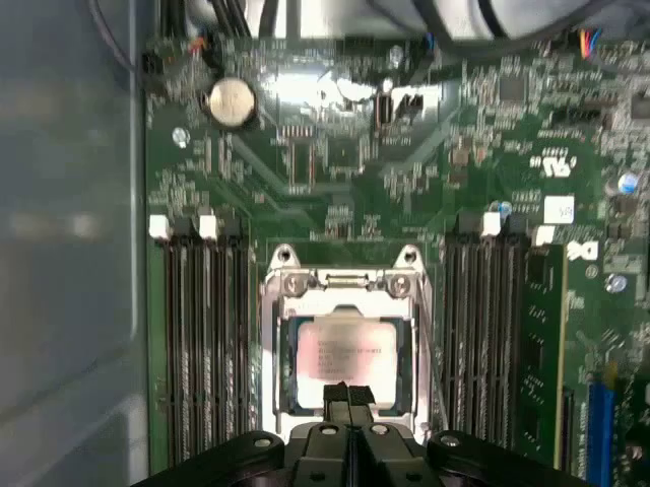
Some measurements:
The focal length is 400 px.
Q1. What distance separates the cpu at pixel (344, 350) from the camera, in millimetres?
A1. 177 millimetres.

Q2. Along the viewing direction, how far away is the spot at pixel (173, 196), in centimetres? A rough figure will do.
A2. 18 centimetres.

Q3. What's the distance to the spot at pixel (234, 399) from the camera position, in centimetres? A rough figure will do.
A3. 18 centimetres.

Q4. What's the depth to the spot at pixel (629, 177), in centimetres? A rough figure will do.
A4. 19 centimetres.

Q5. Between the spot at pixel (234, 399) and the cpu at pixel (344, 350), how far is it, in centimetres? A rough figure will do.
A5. 6 centimetres.

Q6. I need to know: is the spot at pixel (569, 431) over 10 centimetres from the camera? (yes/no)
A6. Yes.

